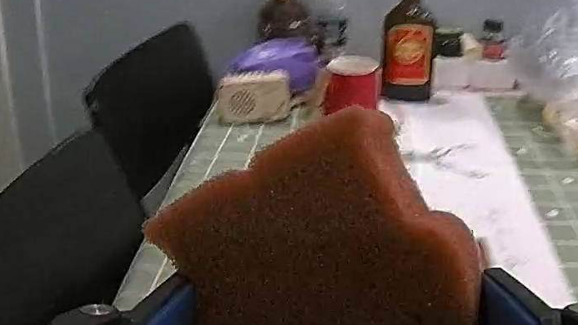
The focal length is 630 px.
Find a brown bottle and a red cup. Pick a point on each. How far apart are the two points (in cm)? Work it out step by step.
Brown bottle: pixel (410, 29), depth ≈ 106.1 cm
Red cup: pixel (354, 78), depth ≈ 97.8 cm
Offset across the image ≈ 13.5 cm
Depth offset = 106.1 − 97.8 = 8.3 cm
Straight-line distance = √(offset across the image² + depth offset²) = √(13.5² + 8.3²) = 15.8 cm
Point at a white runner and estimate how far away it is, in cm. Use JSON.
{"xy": [457, 157], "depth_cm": 91.8}
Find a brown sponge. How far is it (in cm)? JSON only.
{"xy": [336, 292], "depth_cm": 12.5}
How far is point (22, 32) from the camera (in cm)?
123.9
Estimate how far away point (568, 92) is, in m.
0.89
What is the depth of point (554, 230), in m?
0.74
